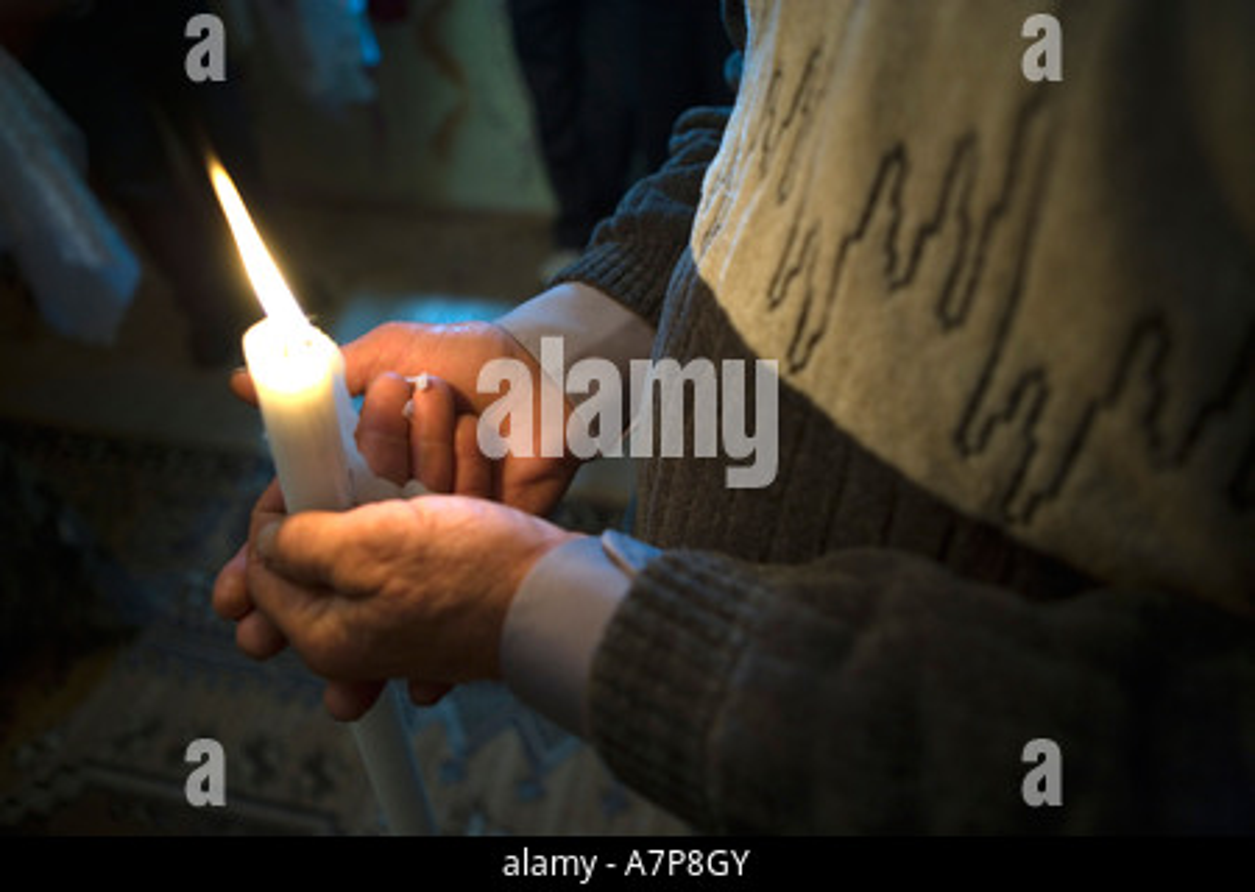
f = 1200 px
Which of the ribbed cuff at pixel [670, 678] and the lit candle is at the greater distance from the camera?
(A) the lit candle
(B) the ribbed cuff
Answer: (A) the lit candle
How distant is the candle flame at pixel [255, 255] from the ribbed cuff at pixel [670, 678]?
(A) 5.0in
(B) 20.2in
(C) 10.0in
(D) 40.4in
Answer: (C) 10.0in
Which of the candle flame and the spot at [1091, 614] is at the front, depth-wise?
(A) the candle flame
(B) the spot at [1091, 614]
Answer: (B) the spot at [1091, 614]
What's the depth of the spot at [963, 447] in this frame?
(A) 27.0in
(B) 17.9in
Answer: (B) 17.9in
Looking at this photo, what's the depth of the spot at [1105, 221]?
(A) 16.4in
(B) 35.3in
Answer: (A) 16.4in
